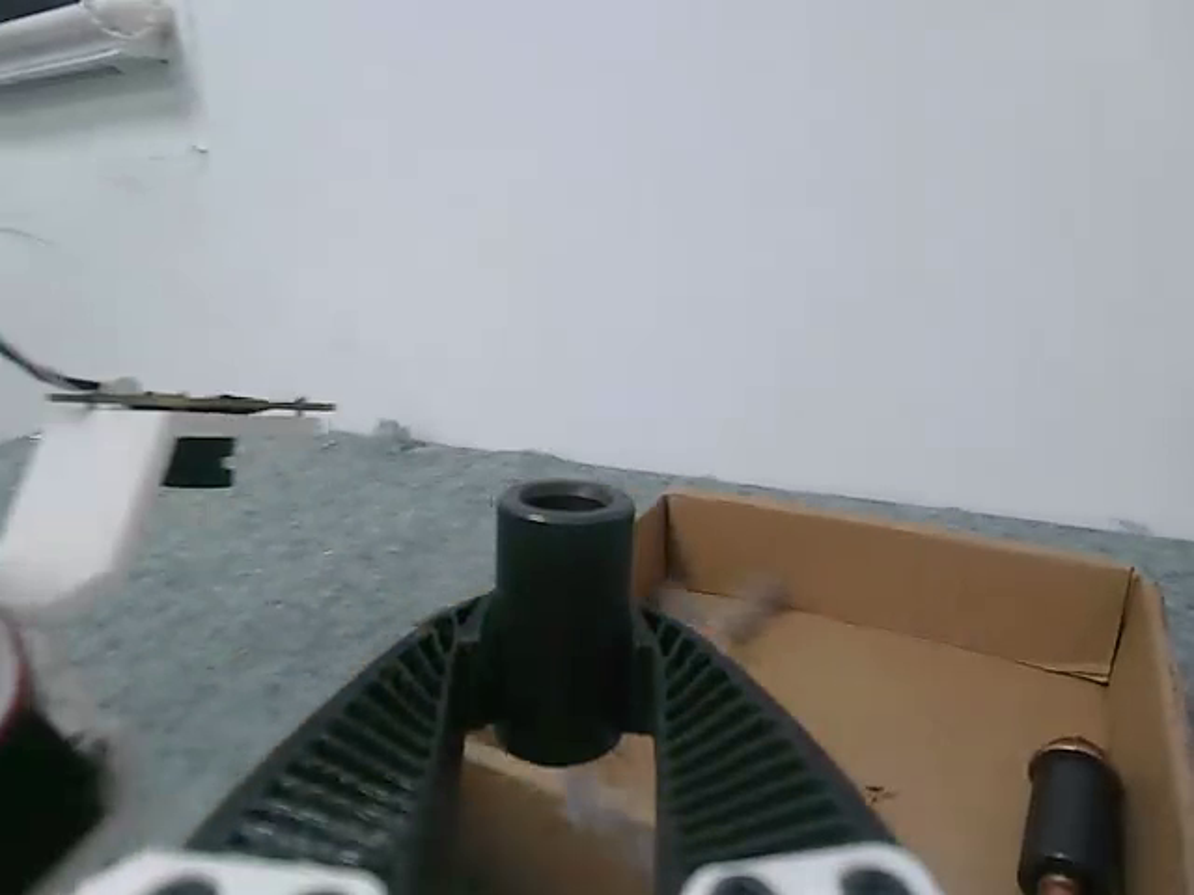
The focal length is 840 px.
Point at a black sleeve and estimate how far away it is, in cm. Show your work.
Position in the image: (564, 597)
Opposite edges: (483, 625), (634, 619)
Apparent size = √((634 − 483)² + (625 − 619)²) = 151 px
Physical size ≈ 2.1 cm
Depth = focal length × physical size / apparent size = 840 × 2.1 / 151 = 11.7 cm
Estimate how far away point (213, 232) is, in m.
0.558
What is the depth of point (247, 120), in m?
0.513
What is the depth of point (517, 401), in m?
0.494
